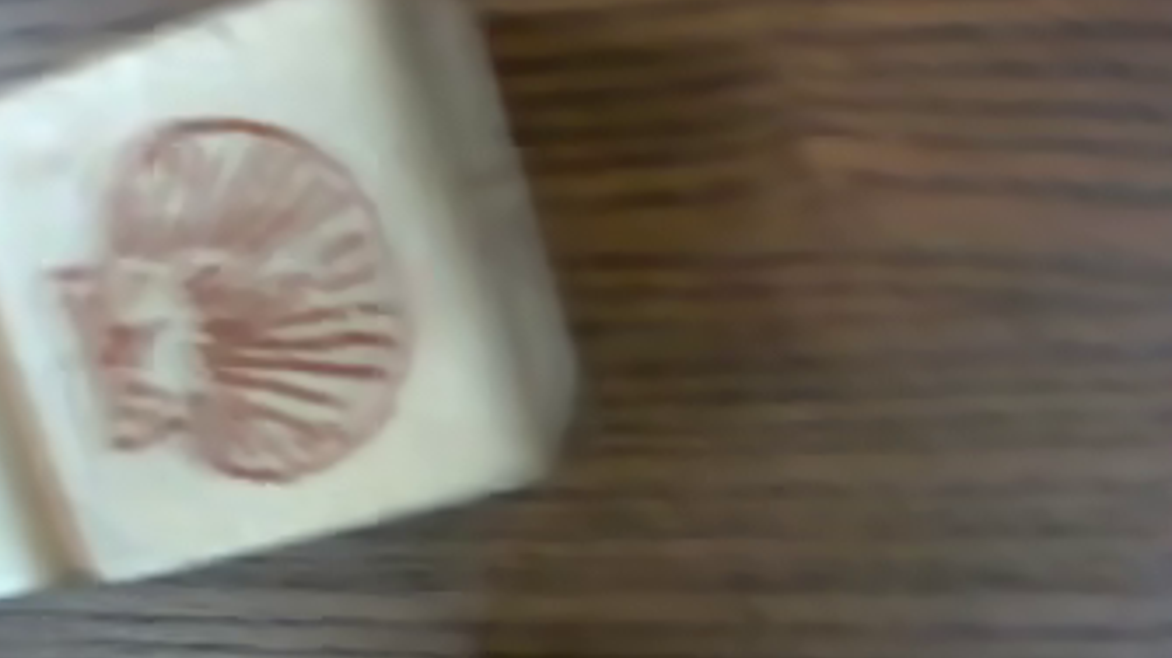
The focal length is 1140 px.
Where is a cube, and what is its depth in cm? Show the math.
Pixel: (236, 218)
Endpoints: (173, 28), (351, 525)
Span in the image = √((351 - 173)² + (525 - 28)²) = 528 px
True span ≈ 2.9 cm
Distance from the camera = focal length × true span / span in the image = 1140 × 2.9 / 528 = 6.3 cm
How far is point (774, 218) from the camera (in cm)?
8.9
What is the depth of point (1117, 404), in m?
0.087
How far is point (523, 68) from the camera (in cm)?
8.9
